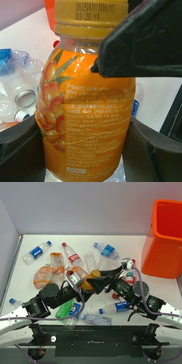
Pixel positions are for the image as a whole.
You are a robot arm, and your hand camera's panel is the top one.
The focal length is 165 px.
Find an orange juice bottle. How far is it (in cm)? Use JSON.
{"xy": [86, 114], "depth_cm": 8.3}
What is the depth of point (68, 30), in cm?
8.1
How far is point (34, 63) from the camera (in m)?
0.56
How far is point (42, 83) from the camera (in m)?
0.09
